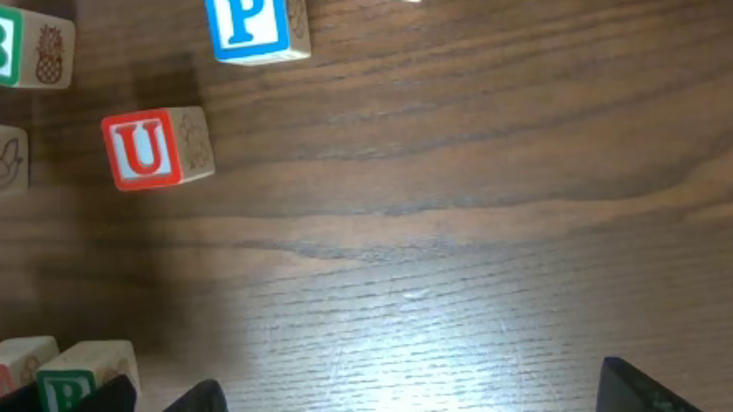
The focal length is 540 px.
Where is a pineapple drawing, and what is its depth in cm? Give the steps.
Pixel: (50, 43)
Endpoints: (50, 27), (50, 83)
Size in pixels = 83 - 27 = 56 px
Actual size ≈ 2.3 cm
Depth = focal length · actual size / size in pixels = 540 · 2.3 / 56 = 22.2 cm
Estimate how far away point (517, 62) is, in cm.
21.7
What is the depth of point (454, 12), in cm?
21.6
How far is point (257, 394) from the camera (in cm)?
26.6
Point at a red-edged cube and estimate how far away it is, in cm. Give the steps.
Pixel: (158, 139)
Endpoints: (110, 156), (209, 139)
Size in pixels = √((209 - 110)² + (156 - 139)²) = 100 px
Actual size ≈ 4.0 cm
Depth = focal length · actual size / size in pixels = 540 · 4.0 / 100 = 21.6 cm
